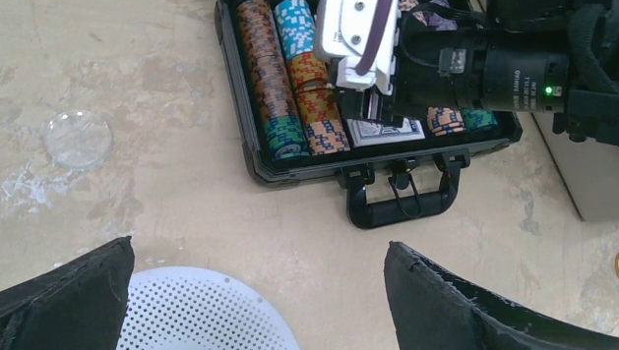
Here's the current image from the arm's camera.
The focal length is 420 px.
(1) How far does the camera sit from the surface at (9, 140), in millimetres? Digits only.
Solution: 360
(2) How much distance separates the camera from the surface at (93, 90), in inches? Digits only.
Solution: 15.7
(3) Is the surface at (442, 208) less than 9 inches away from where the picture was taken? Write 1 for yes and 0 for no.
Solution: 0
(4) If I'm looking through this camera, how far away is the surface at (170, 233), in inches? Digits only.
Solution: 15.0
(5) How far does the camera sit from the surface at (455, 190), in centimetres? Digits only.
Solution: 47.6
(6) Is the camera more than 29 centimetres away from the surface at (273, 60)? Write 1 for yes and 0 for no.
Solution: 1
